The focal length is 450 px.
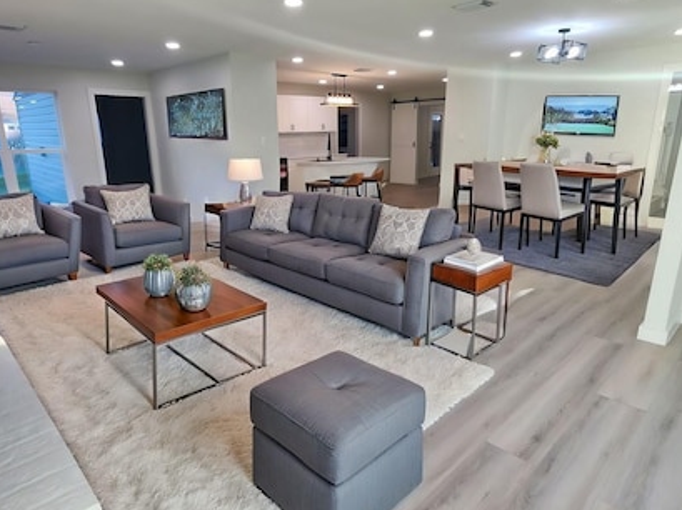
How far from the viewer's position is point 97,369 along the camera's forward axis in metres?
2.64

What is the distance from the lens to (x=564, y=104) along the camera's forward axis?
718 centimetres

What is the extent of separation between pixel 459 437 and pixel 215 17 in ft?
13.4

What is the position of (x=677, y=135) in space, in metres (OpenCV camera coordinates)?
(4.66, -1.65, 6.35)

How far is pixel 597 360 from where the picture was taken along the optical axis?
9.36ft

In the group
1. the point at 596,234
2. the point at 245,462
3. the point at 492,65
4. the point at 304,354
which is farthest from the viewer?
the point at 492,65

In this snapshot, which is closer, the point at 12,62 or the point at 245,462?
the point at 245,462

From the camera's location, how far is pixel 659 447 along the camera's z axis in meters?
2.10

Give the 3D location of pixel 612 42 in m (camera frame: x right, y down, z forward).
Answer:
(3.52, -2.76, 5.94)

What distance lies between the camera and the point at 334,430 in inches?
57.6

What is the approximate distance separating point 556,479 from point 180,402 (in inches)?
71.3

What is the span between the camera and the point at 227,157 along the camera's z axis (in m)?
6.35

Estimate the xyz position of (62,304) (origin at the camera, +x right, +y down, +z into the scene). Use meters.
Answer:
(-2.29, 0.41, 3.63)

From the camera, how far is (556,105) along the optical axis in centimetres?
726

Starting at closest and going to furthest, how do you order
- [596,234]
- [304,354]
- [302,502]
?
[302,502] < [304,354] < [596,234]

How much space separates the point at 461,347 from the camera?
3001 mm

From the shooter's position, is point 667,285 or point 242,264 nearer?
point 667,285

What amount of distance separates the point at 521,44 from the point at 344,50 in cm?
227

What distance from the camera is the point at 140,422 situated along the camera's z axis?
2.18 meters

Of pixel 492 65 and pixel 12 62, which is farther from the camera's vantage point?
pixel 492 65

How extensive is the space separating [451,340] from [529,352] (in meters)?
0.50

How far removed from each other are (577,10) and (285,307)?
386cm

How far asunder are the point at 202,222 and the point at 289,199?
3.08 m
